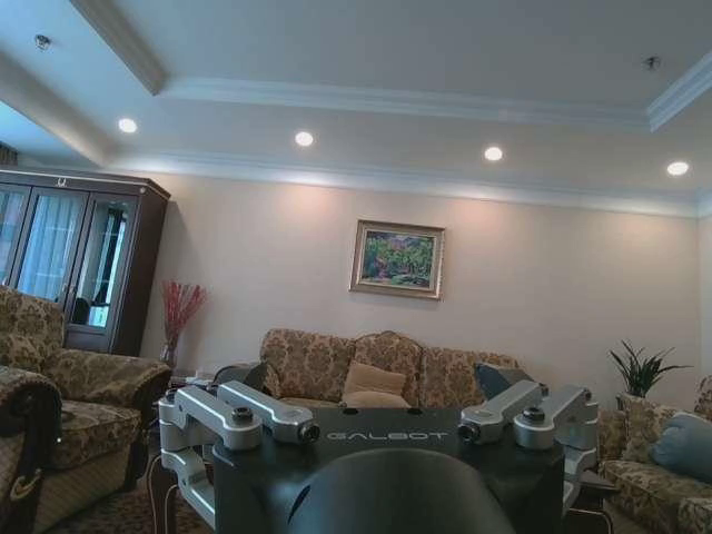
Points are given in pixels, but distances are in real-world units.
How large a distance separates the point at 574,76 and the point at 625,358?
7.853ft

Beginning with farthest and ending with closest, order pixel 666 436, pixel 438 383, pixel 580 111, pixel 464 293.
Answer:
pixel 464 293
pixel 438 383
pixel 580 111
pixel 666 436

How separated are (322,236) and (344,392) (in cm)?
144.0

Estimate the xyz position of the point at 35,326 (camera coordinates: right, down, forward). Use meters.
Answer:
(-1.693, 0.299, 2.314)

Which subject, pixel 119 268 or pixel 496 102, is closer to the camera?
pixel 496 102

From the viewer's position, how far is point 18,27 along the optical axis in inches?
103.29

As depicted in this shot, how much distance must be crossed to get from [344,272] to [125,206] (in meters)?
1.969

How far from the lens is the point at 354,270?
3.925m

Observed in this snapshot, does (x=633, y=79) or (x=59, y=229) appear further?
(x=59, y=229)

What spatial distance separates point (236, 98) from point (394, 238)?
69.04 inches

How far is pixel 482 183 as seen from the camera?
402.2 cm

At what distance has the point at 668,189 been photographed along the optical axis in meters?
3.842

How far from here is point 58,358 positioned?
2.406 metres

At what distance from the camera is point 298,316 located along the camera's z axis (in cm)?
387.9

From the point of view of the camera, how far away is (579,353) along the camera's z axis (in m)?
3.694

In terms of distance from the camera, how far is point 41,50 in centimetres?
283.2

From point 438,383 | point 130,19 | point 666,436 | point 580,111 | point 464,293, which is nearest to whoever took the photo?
point 666,436

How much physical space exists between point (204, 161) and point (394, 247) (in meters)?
2.006

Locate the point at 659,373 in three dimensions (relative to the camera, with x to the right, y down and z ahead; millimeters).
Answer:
(2420, 805, 3387)

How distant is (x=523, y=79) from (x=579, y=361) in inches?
92.36

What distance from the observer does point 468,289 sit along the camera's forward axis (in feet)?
12.627

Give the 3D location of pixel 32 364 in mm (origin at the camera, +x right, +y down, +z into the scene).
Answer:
(-1566, 461, 2126)

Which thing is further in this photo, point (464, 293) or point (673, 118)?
point (464, 293)
